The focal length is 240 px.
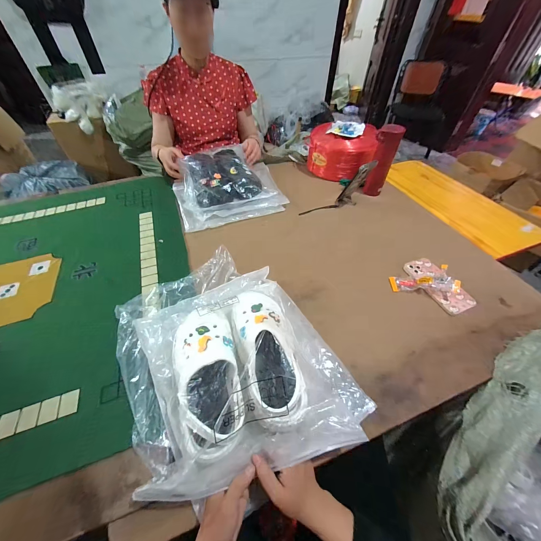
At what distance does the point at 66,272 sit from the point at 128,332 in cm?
28.4

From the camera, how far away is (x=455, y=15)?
172.4cm

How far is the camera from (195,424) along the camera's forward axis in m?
0.331

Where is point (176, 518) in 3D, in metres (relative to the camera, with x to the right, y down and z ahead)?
(-0.134, 0.355, 0.339)

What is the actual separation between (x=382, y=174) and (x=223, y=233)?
21.71 inches

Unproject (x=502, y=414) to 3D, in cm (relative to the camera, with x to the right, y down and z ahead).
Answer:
(40.9, 25.3, 41.8)

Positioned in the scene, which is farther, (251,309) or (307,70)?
(307,70)

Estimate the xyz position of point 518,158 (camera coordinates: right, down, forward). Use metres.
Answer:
(1.560, -0.703, 1.495)

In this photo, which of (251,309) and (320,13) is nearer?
(251,309)

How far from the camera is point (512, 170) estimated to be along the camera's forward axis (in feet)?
4.438

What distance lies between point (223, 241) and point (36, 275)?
471mm

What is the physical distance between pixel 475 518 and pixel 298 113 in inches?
96.52

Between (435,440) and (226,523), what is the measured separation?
47.8 cm

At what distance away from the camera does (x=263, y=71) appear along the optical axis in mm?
1922

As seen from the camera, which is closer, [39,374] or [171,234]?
[39,374]

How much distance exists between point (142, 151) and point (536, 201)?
2.384 meters

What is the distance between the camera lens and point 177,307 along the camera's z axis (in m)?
0.520

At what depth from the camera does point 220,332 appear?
1.386 ft

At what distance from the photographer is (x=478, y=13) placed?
1.633m

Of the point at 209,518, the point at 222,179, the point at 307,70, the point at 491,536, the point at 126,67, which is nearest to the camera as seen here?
the point at 209,518

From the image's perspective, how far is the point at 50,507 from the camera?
331 mm

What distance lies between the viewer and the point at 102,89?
169.1cm

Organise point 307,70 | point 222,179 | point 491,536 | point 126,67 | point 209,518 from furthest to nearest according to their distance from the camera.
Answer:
point 307,70
point 126,67
point 222,179
point 491,536
point 209,518
